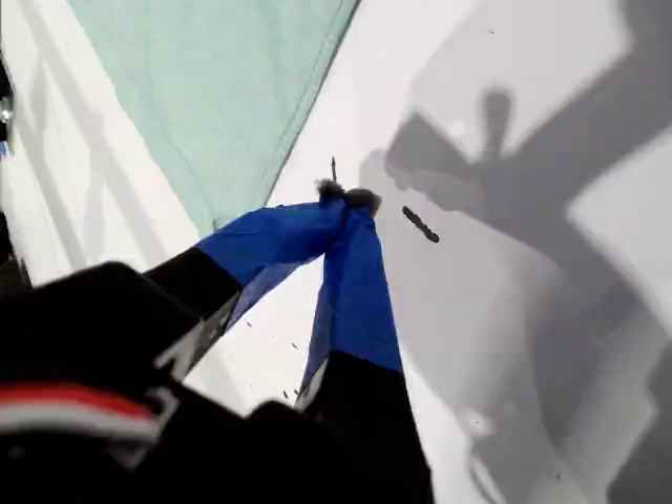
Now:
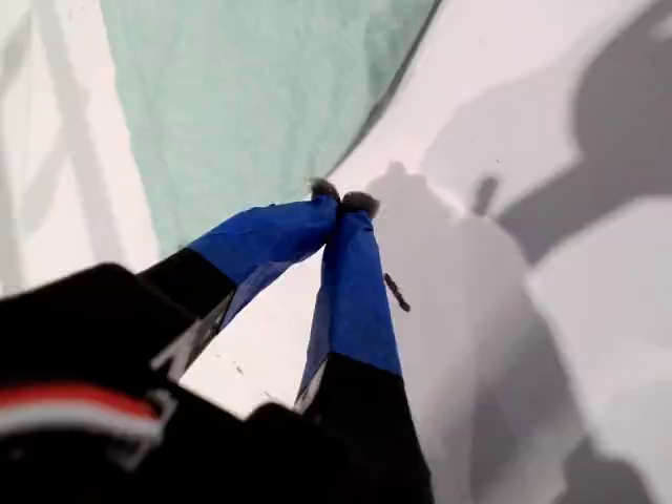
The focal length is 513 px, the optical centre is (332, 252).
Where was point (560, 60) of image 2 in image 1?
out of view
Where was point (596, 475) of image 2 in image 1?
out of view
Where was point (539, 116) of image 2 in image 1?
out of view
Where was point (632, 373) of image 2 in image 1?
out of view
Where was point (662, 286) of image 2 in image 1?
out of view
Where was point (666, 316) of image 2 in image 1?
out of view
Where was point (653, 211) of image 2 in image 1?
out of view
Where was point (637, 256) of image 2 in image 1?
out of view
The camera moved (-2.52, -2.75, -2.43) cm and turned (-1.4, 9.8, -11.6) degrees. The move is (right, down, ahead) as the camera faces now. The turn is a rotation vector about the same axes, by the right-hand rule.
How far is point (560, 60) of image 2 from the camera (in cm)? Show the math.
Match in image 1: out of view, so can't triangulate
Depth by eye: about 15.3 cm
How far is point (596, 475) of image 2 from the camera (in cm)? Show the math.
Match in image 1: out of view, so can't triangulate
Depth by eye: about 16.3 cm
